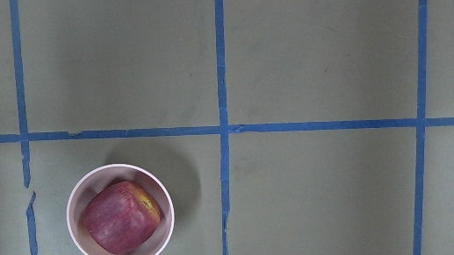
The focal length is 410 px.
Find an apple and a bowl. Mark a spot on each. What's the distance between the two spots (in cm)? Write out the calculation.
Apple: at (120, 217), depth ≈ 45.6 cm
Bowl: at (104, 175), depth ≈ 48.4 cm
Offset across the image ≈ 5.1 cm
Depth offset = 48.4 − 45.6 = 2.8 cm
Total distance = √(offset across the image² + depth offset²) = √(5.1² + 2.8²) = 5.8 cm
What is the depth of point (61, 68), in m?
0.492
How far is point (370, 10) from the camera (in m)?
0.479
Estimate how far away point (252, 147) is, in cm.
49.7
